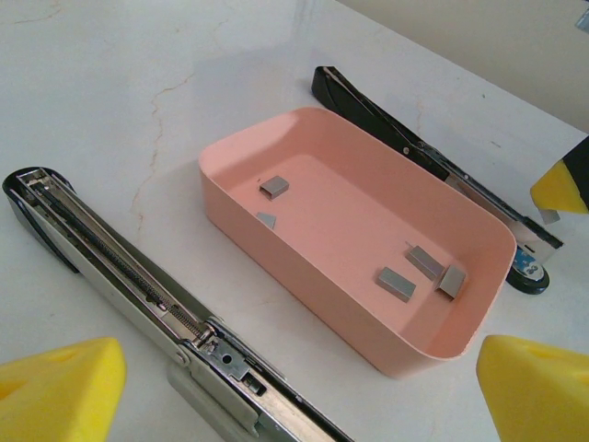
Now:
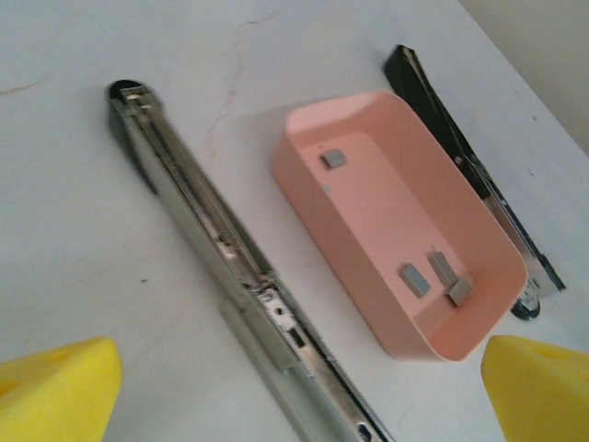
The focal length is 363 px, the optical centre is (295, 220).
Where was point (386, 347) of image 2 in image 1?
[379, 367]
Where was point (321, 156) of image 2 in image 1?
[260, 188]
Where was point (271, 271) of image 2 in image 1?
[212, 316]
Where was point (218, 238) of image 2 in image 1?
[146, 300]
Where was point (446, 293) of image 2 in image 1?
[437, 287]
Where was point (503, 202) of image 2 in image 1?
[466, 176]
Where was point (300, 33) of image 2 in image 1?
[219, 85]
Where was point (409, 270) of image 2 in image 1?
[387, 275]
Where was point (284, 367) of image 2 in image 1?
[250, 425]
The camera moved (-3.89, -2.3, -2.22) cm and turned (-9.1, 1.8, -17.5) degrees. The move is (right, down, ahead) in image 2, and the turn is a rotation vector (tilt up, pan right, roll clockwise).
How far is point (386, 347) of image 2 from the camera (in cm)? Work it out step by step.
Match in image 1: (379, 367)
Lens distortion: small
Corrected for the turn = (379, 367) rotated by (9.1, -1.8, 17.5) degrees = (326, 319)
Disparity in x = 326 − 386 = -60 px
Pixels from centre = 326 − 295 = 31 px
Depth = (focal length × move right − pixels from centre × move ahead) ÷ disparity = (363 × (-3.89) − 31 × (-2.22)) ÷ (-60) = (-1412.07 − (-68.82)) ÷ (-60) = -1343.25 ÷ (-60) = 22.4 cm
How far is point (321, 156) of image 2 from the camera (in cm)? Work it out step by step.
Match in image 1: (260, 188)
Lens distortion: small
Corrected for the turn = (260, 188) rotated by (9.1, -1.8, 17.5) degrees = (268, 118)
Disparity in x = 268 − 321 = -53 px
Pixels from centre = 268 − 295 = -27 px
Depth = (focal length × move right − pixels from centre × move ahead) ÷ disparity = (363 × (-3.89) − (-27) × (-2.22)) ÷ (-53) = (-1412.07 − 59.94) ÷ (-53) = -1472.01 ÷ (-53) = 27.8 cm
